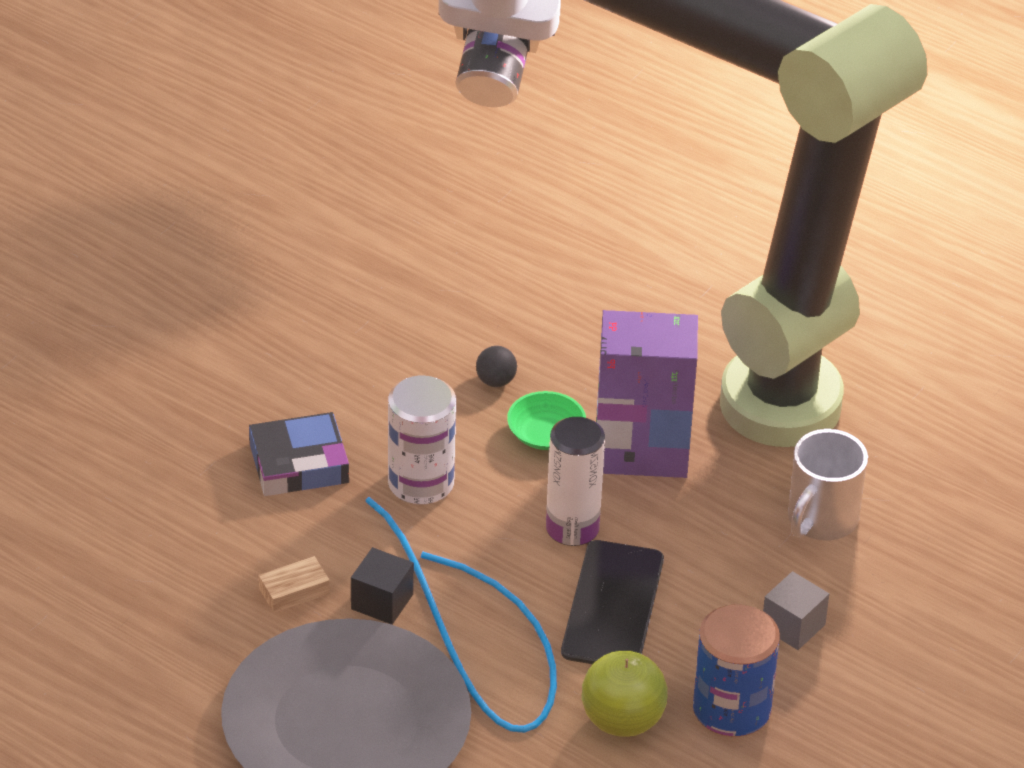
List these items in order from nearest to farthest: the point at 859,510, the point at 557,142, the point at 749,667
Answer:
the point at 749,667 < the point at 859,510 < the point at 557,142

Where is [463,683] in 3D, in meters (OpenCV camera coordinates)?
(-0.046, 0.282, 3.415)

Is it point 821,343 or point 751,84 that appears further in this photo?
point 751,84

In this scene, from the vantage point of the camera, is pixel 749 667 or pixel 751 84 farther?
pixel 751 84

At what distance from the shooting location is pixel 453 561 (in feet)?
11.619

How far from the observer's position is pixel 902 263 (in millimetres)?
3886

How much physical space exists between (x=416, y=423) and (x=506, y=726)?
1.059 ft

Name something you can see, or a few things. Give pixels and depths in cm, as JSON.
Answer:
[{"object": "bowl", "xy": [540, 416], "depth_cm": 369.4}, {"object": "block", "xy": [294, 584], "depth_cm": 349.6}]

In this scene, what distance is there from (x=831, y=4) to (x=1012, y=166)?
1.109 feet

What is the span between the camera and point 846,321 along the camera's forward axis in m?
3.620

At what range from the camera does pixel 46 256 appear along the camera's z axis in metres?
3.857

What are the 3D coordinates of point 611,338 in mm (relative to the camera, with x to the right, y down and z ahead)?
(97, -44, 3545)

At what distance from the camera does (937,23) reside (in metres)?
4.189

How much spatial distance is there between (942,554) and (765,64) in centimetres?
53.4

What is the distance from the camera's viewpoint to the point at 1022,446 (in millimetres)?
3688

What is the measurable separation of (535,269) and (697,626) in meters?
0.533

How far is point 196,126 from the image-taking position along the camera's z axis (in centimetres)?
401.9

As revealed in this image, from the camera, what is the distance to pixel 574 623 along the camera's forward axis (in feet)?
11.431
